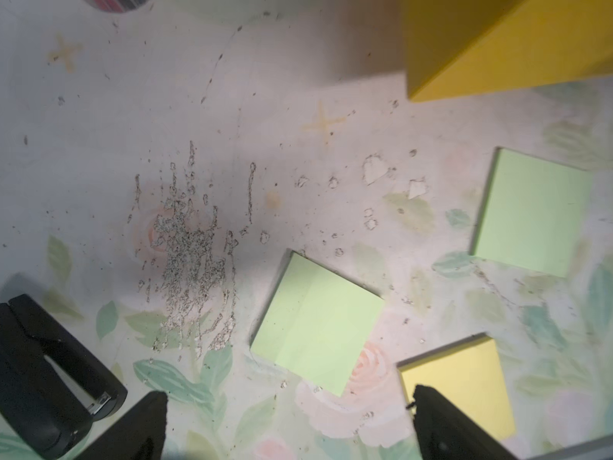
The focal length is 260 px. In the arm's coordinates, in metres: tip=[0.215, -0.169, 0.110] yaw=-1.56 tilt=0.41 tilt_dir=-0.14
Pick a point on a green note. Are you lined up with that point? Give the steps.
Green note: at (318, 322)
Spot straight below the gripper: (281, 308)
Gap right in the picture ≈ 0.028 m
Gap up in the picture ≈ -0.010 m
Picture right, in the arm's axes = (cos(yaw), sin(yaw)) = (cos(-1.56), sin(-1.56)) = (0.011, -1.000)
Picture up, in the arm's axes = (-sin(yaw), cos(yaw)) = (1.000, 0.011)
Move = gap right × picture right + gap up × picture up = 0.028 × (0.011, -1.000) + (-0.010) × (1.000, 0.011) = (-0.010, -0.028) m
New position = tip + move = (0.215, -0.169) + (-0.010, -0.028) = (0.205, -0.197) m
Distance to move = √((-0.010)² + (-0.028)²) = 0.030 m
Lined up (within 0.02 m)? 0.030 ≥ 0.02, so no
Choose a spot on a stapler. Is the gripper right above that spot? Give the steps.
Stapler: at (38, 374)
Spot straight below the gripper: (281, 308)
Gap right in the picture ≈ -0.158 m
Gap up in the picture ≈ -0.029 m
Picture right, in the arm's axes = (cos(yaw), sin(yaw)) = (cos(-1.56), sin(-1.56)) = (0.011, -1.000)
Picture up, in the arm's axes = (-sin(yaw), cos(yaw)) = (1.000, 0.011)
Move = gap right × picture right + gap up × picture up = -0.158 × (0.011, -1.000) + (-0.029) × (1.000, 0.011) = (-0.031, 0.158) m
New position = tip + move = (0.215, -0.169) + (-0.031, 0.158) = (0.184, -0.011) m
Distance to move = √((-0.031)² + 0.158²) = 0.161 m
Lined up (within 0.02 m)? 0.161 ≥ 0.02, so no
